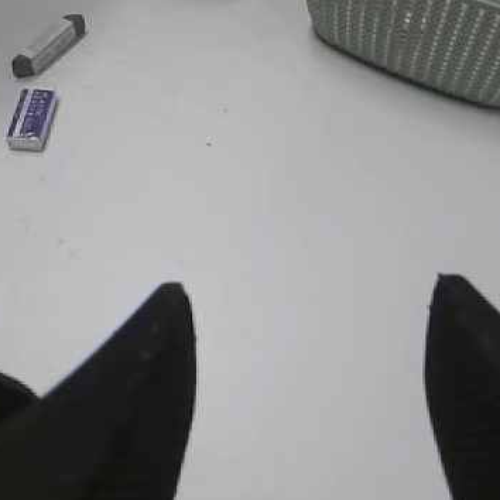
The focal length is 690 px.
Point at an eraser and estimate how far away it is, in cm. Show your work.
Position in the image: (31, 117)
Edge pixels: (14, 114), (50, 125)
Size in pixels = √((50 − 14)² + (125 − 114)²) = 38 px
True size ≈ 2.4 cm
Depth = focal length × true size / size in pixels = 690 × 2.4 / 38 = 43.6 cm
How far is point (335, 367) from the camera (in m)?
0.361
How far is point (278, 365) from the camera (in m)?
0.359
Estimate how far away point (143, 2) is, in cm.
53.3
